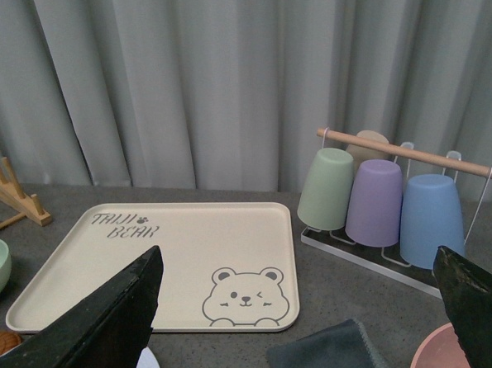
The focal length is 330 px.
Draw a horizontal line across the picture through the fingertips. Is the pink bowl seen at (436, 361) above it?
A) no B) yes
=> A)
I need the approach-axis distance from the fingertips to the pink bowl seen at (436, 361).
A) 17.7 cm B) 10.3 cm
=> B)
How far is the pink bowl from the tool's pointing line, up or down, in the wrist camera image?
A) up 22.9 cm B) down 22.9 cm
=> B)
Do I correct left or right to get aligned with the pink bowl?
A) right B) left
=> A)
